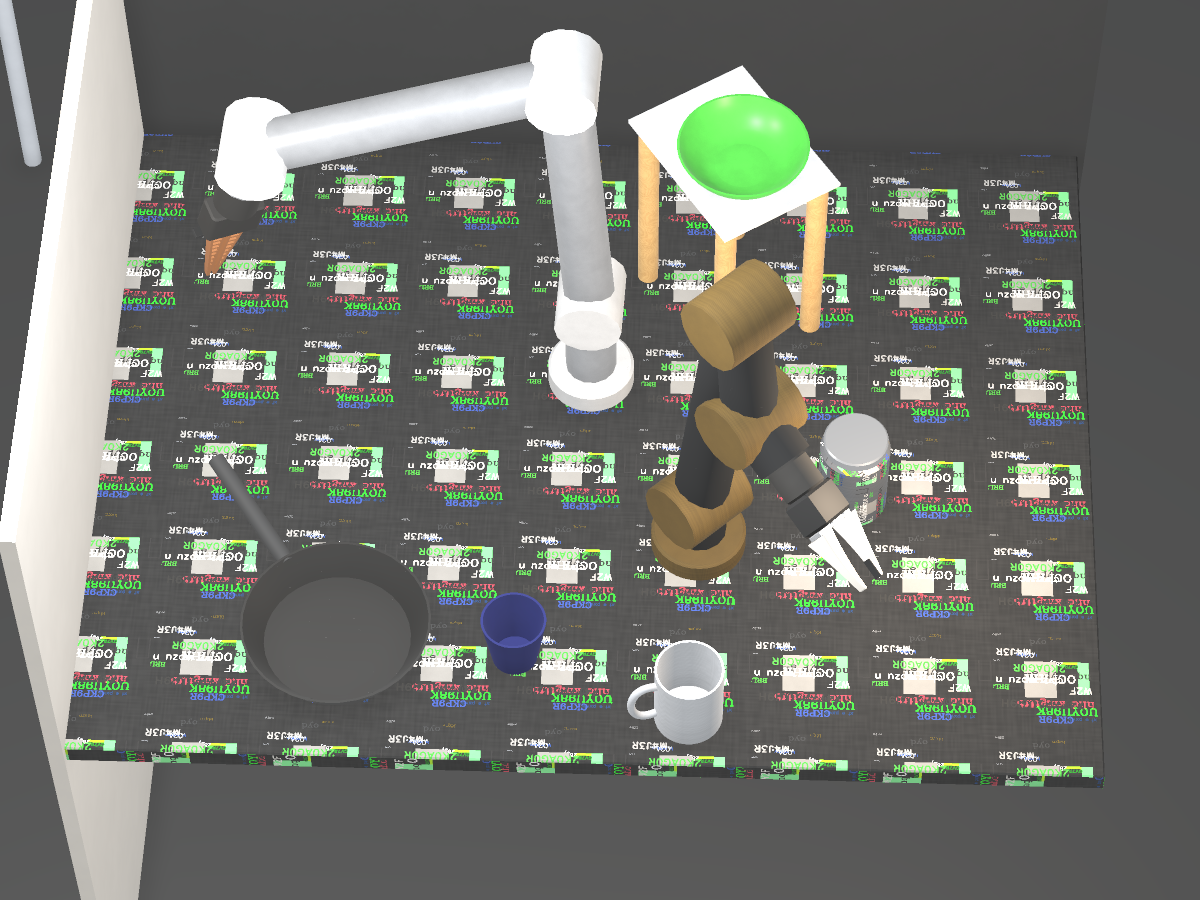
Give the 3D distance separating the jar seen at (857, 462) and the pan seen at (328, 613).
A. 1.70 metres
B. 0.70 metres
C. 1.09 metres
B.
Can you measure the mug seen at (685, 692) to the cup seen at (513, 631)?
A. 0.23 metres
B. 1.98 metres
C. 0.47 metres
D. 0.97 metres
A.
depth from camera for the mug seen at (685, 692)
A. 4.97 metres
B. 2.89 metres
A.
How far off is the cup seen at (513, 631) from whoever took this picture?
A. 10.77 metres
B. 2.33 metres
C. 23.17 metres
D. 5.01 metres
D.
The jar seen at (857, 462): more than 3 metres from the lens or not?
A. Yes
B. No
A.
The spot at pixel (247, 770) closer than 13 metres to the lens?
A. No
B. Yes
B.
